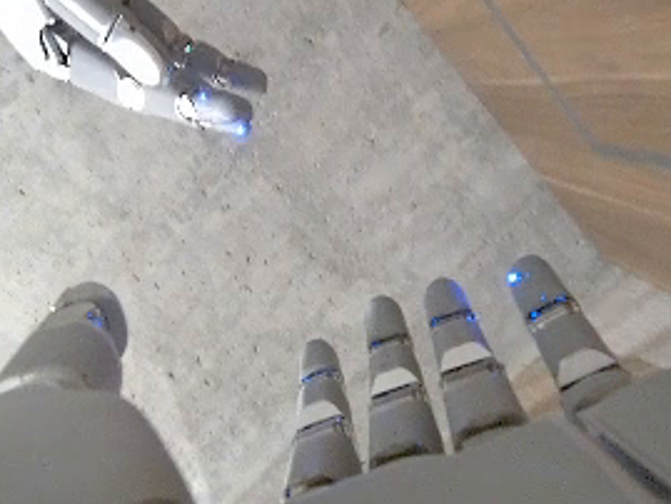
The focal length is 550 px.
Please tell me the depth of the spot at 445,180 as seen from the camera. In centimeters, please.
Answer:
88.0
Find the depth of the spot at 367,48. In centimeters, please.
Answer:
82.9
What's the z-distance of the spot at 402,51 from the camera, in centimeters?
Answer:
83.5
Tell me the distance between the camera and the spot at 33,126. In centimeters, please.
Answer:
79.4
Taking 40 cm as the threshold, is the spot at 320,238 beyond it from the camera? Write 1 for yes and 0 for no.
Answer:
1
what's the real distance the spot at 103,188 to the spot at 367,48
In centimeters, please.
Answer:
43.0
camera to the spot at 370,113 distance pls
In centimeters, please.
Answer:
84.7
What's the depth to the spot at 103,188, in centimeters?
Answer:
82.1
